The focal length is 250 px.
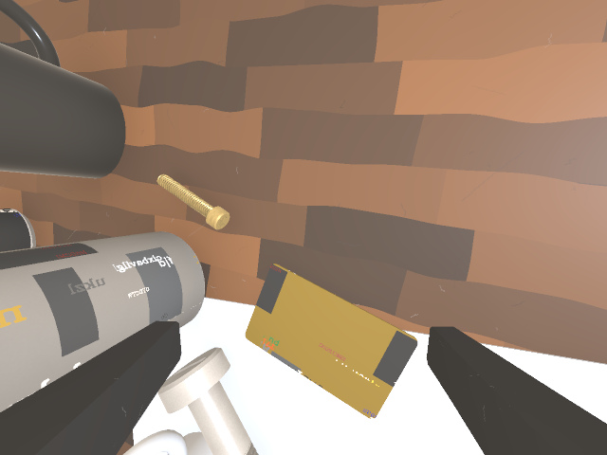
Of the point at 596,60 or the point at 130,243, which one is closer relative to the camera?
the point at 596,60

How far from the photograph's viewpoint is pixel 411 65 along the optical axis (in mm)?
111

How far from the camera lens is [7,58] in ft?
0.399

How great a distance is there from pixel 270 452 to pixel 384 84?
223mm

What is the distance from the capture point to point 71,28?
179 millimetres

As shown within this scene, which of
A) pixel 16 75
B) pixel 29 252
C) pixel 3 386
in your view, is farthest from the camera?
pixel 16 75

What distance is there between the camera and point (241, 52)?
137 mm

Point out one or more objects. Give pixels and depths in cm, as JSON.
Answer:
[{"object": "can", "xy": [87, 302], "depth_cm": 9.7}, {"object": "bolt", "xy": [195, 202], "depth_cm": 14.6}, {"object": "mug", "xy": [54, 112], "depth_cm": 13.5}, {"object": "card", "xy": [329, 340], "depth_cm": 13.5}]

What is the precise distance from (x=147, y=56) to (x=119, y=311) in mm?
158

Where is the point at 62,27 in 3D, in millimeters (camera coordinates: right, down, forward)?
(-179, -148, 182)

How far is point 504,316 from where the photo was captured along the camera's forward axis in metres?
0.109

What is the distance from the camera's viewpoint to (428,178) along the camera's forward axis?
113mm

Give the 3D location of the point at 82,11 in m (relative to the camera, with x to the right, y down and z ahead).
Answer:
(-0.156, -0.153, 0.174)

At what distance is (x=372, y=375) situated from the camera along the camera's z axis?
129 mm

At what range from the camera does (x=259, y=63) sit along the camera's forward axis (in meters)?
0.135

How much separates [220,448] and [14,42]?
0.341 m

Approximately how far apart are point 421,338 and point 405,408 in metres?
0.039

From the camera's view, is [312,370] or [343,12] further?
[312,370]
